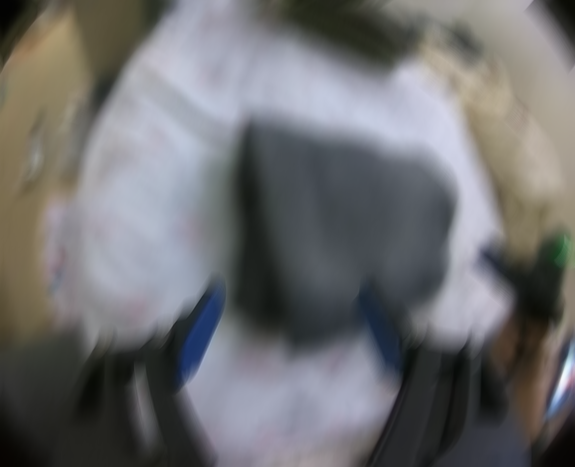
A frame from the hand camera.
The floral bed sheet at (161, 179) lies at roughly 17.2 cm from the camera.
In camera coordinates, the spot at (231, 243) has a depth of 19.6 cm.
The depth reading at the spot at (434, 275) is 23.4 cm.
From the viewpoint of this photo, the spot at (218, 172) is 20.1 cm away.
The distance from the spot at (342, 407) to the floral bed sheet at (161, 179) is 32.8 cm.
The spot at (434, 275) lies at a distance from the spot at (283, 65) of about 37.1 cm.
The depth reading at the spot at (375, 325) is 8.7 cm.
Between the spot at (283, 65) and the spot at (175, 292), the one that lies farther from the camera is the spot at (283, 65).
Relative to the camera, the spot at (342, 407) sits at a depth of 20.9 cm.
